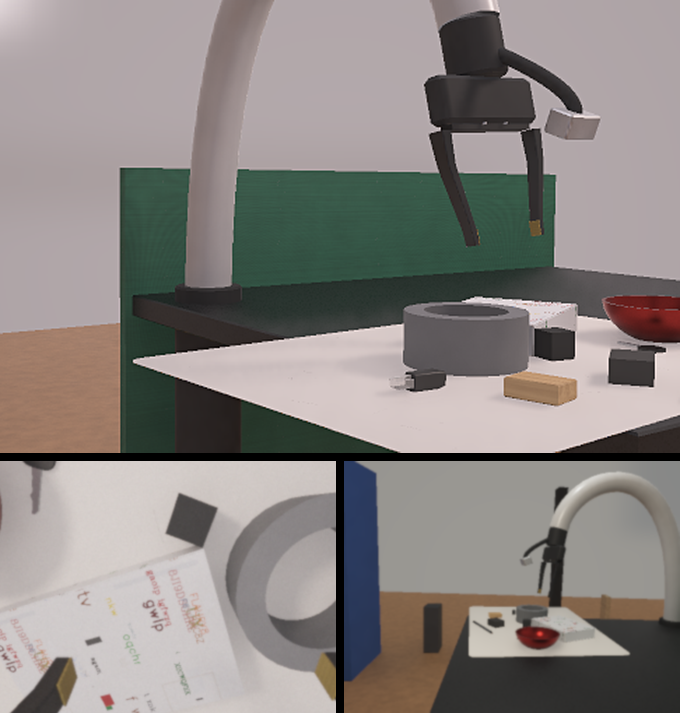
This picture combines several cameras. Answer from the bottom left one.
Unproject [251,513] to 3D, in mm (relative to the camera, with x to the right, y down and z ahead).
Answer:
(60, -51, 193)

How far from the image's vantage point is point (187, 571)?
0.583ft

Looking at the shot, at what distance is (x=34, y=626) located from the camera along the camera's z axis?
19.7 centimetres

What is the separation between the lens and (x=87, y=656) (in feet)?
0.66

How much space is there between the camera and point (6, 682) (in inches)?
9.77

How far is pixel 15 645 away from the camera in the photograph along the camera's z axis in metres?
0.20

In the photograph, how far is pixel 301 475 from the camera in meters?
0.18

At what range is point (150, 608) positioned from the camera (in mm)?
187

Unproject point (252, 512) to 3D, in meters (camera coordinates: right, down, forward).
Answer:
(0.060, -0.052, 0.193)

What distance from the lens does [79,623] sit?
19.3 centimetres

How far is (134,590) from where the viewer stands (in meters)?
0.18
